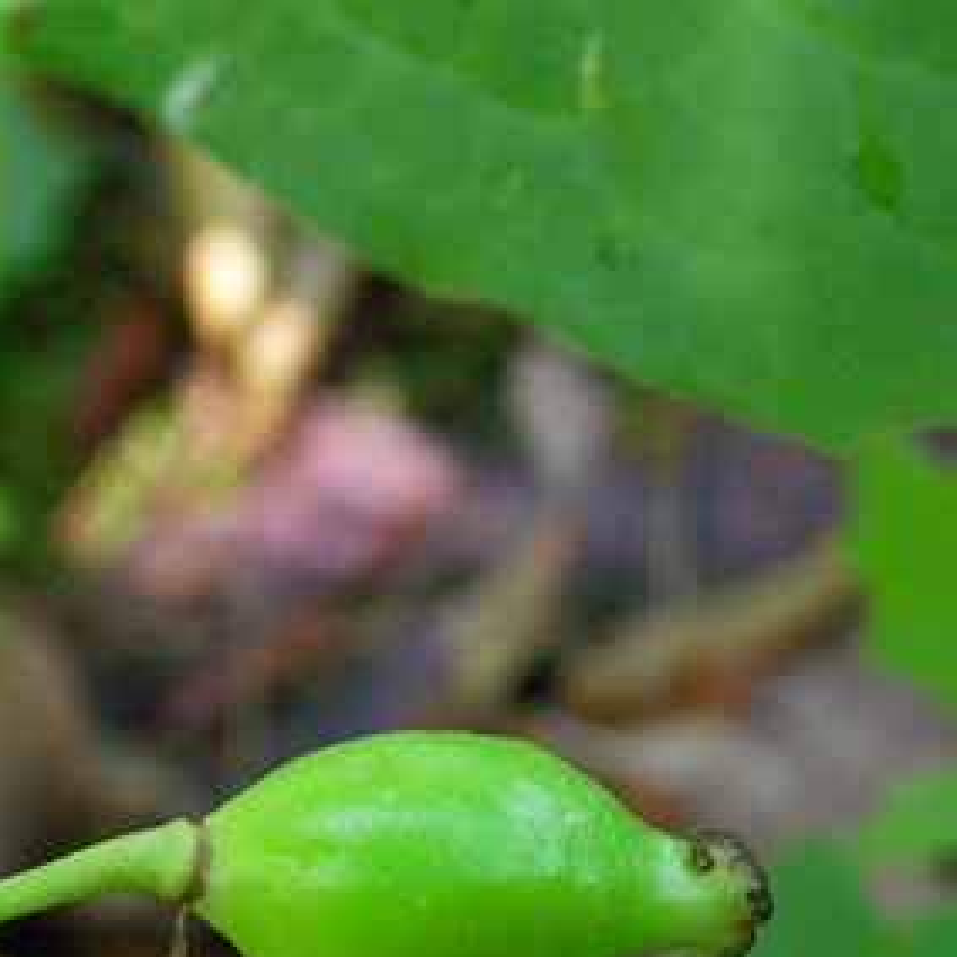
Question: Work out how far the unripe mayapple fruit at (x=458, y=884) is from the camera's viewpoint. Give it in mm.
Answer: 149 mm.

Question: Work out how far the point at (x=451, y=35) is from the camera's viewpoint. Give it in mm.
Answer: 175 mm.

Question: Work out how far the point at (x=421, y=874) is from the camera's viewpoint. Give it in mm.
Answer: 149 mm.

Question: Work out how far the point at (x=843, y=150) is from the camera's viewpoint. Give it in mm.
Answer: 167 mm.

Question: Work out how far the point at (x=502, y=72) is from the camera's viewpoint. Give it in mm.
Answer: 174 mm.

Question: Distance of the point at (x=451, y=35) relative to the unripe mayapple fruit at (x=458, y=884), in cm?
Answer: 5.4 cm.

